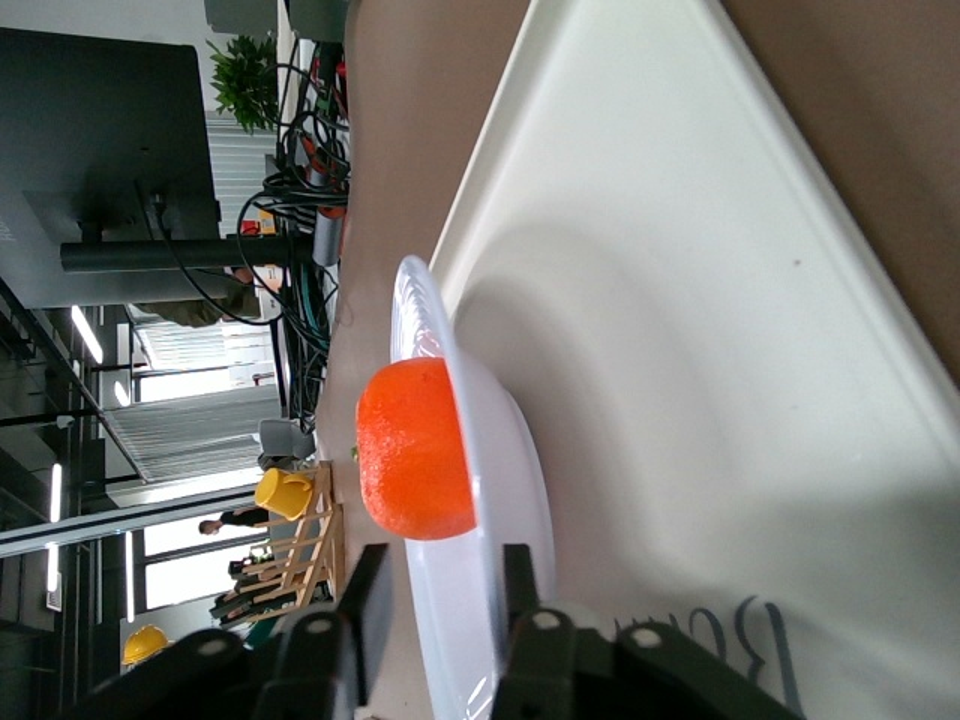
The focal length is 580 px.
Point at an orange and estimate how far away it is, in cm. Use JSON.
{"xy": [414, 483], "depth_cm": 21.1}
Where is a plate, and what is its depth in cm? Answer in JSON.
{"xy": [455, 570], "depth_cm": 30.1}
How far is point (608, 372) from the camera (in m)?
0.183
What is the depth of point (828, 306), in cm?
11.1
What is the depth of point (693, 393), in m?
0.149
